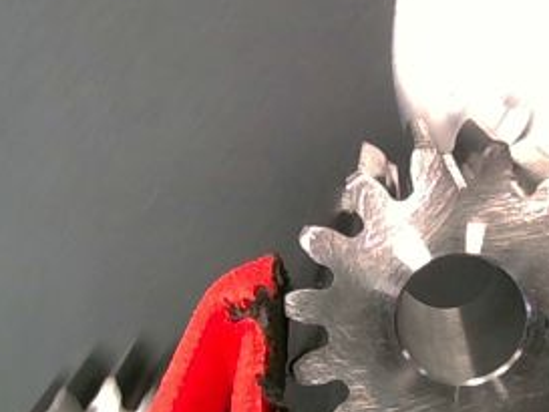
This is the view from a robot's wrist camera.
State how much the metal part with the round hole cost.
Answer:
I can't tell its cost from the photo.
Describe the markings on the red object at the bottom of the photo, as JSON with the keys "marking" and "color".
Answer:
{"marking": "rough, uneven patches along the edge", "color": "black"}
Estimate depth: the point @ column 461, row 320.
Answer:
9.8 cm
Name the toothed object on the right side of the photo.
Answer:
A metal gear
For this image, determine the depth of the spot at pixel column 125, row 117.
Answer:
19.5 cm
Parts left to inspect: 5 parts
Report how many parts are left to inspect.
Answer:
5 parts
